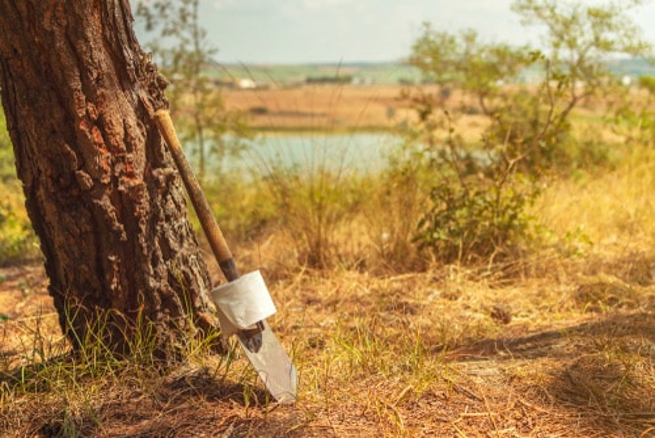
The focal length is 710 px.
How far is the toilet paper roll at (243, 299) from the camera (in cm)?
245.9
